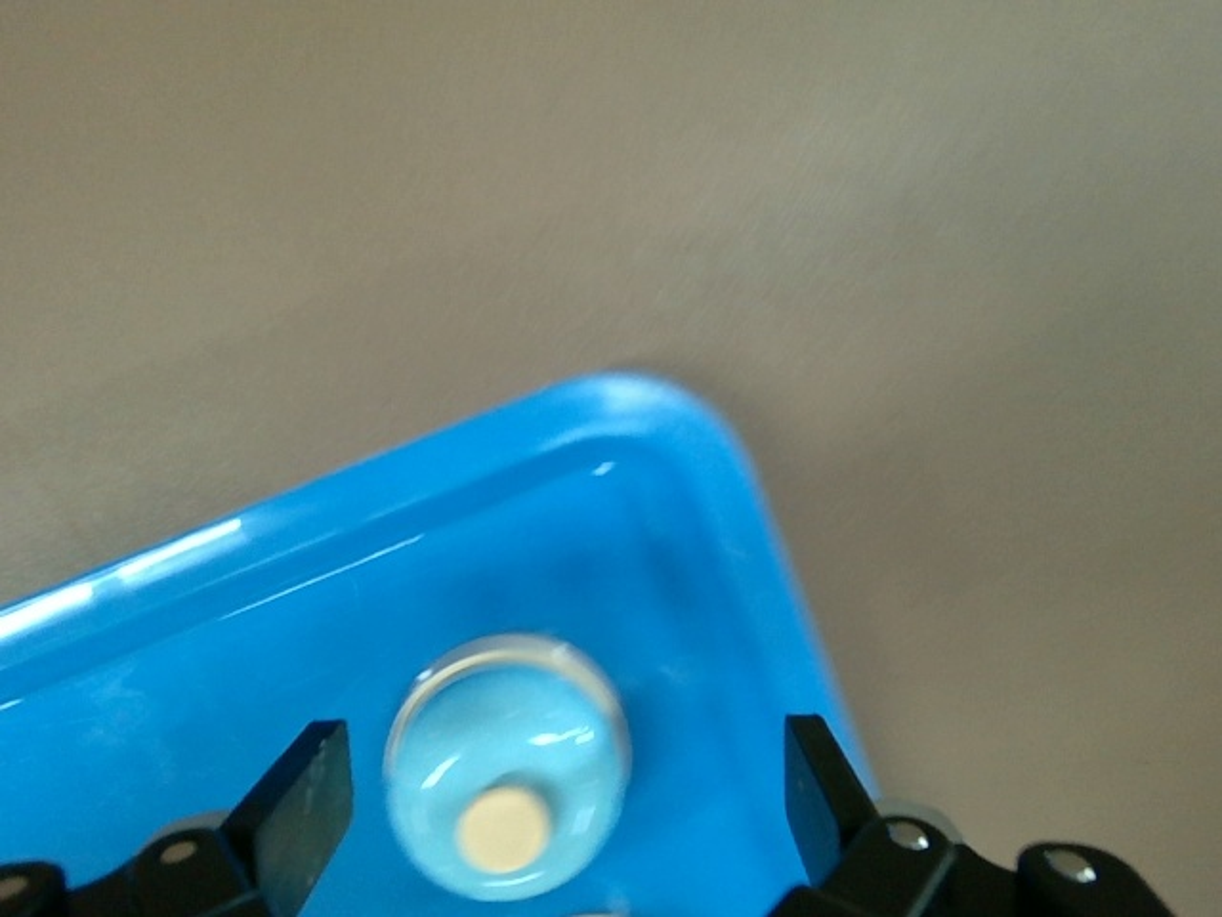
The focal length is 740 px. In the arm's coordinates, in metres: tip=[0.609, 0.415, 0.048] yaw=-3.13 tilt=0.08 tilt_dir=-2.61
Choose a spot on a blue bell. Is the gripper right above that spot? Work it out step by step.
Blue bell: pixel (506, 770)
Going straight down, the gripper lands at: (565, 703)
Gap right in the image ≈ -0.014 m
Gap up in the image ≈ -0.013 m
Image right, in the arm's axes = (cos(yaw), sin(yaw)) = (cos(-3.13), sin(-3.13)) = (-1.000, -0.012)
Image up, in the arm's axes = (-sin(yaw), cos(yaw)) = (0.012, -1.000)
Move = gap right × image right + gap up × image up = -0.014 × (-1.000, -0.012) + (-0.013) × (0.012, -1.000) = (0.014, 0.013) m
New position = tip + move = (0.609, 0.415) + (0.014, 0.013) = (0.623, 0.428) m
Distance to move = √(0.014² + 0.013²) = 0.019 m
Lined up (within 0.02 m)? 0.019 < 0.02, so yes
